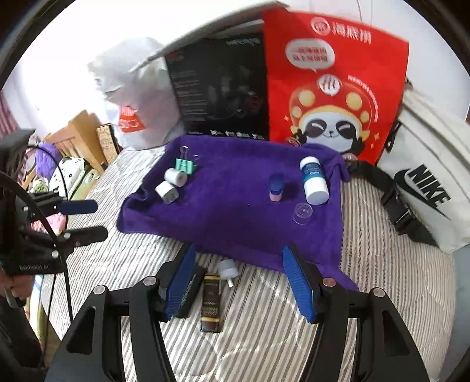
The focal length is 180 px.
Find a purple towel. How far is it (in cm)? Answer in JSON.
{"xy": [235, 211], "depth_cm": 27.7}
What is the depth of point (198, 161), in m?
0.360
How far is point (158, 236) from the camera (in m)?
0.272
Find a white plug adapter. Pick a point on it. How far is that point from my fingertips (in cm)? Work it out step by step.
Where the fingertips would meet: at (240, 249), depth ~ 12.9 cm
White plug adapter: at (166, 191), depth ~ 28.7 cm
Forward = object depth - fingertip depth = 28.7 - 12.9 = 15.8 cm
Right of the fingertips ~ -12.2 cm
Down from the fingertips ~ -4.9 cm
Distance = sqrt(forward**2 + right**2 + down**2) = sqrt(15.8**2 + (-12.2)**2 + (-4.9)**2) = 20.6 cm
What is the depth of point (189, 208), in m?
0.291
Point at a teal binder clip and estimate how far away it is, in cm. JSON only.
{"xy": [185, 165], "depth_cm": 33.6}
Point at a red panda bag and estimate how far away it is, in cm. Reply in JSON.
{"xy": [331, 88], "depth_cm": 21.5}
